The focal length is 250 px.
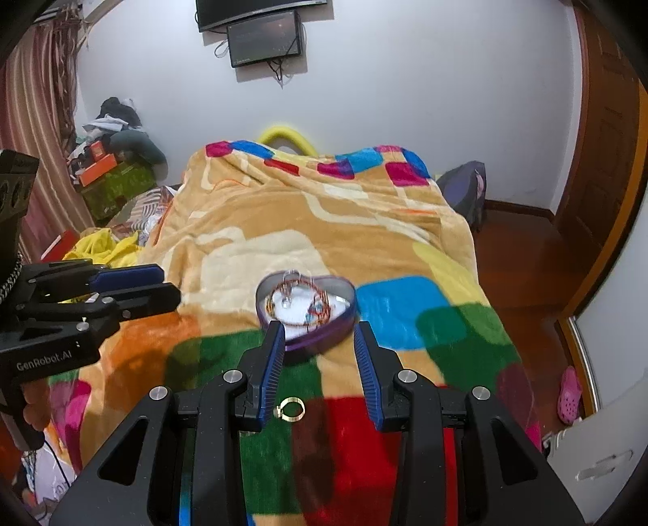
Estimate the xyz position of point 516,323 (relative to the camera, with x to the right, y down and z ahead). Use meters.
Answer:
(0.883, 0.245, 0.818)

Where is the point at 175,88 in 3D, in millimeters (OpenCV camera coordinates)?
(-894, -1149, 1101)

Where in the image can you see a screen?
(265,39)

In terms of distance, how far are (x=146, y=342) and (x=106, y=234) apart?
25.54 inches

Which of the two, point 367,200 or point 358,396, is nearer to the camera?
point 358,396

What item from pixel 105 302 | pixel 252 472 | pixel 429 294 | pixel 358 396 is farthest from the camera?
pixel 429 294

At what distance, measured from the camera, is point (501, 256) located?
111.6cm

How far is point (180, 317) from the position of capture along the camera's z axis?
26.5 cm

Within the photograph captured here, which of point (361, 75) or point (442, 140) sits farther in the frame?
point (442, 140)

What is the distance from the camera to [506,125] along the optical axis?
1.010 metres

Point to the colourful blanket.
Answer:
(324, 226)

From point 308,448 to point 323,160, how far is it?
0.814 meters

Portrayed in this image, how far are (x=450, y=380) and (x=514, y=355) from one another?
0.099 meters

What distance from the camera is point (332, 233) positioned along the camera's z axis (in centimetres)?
36.5

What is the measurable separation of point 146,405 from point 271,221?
0.344m

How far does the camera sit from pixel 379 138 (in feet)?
4.163

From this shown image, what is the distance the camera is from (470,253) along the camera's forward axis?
0.443 metres

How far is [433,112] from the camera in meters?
1.095

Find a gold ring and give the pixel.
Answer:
(290,409)

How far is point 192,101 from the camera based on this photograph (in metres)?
1.176
